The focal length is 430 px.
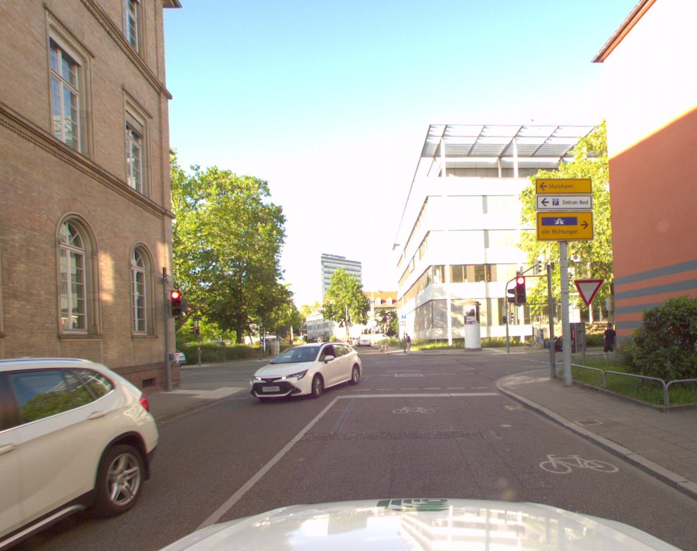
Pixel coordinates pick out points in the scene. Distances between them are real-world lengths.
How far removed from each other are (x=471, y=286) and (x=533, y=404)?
39.0 m

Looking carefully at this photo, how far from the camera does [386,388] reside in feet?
40.7

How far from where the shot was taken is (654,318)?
7980mm

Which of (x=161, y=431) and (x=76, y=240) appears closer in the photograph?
(x=161, y=431)

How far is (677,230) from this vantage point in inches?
497

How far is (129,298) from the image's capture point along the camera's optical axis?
13303mm

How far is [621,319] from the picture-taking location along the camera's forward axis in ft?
50.5

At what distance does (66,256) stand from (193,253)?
2201 cm

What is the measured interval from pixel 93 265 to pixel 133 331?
2.39 m

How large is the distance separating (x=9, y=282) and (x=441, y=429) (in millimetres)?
8490

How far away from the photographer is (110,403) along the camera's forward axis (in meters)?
4.35

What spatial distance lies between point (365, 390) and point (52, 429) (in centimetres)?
933

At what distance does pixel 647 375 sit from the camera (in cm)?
810

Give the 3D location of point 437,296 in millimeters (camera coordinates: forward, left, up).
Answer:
(46293, -9953, -2218)

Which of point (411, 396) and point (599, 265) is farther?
point (599, 265)

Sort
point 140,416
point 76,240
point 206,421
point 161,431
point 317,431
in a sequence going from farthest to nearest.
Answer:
1. point 76,240
2. point 206,421
3. point 317,431
4. point 161,431
5. point 140,416

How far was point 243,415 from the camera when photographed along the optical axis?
9.32 meters

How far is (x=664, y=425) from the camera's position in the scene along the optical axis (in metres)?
5.70

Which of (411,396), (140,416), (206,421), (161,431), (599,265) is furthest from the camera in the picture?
(599,265)

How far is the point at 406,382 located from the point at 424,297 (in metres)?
37.9

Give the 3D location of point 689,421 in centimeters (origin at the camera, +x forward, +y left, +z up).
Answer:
(569, -520, -215)

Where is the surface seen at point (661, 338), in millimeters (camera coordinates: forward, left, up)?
(8146, -6567, -1246)

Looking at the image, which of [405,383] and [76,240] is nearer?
[76,240]
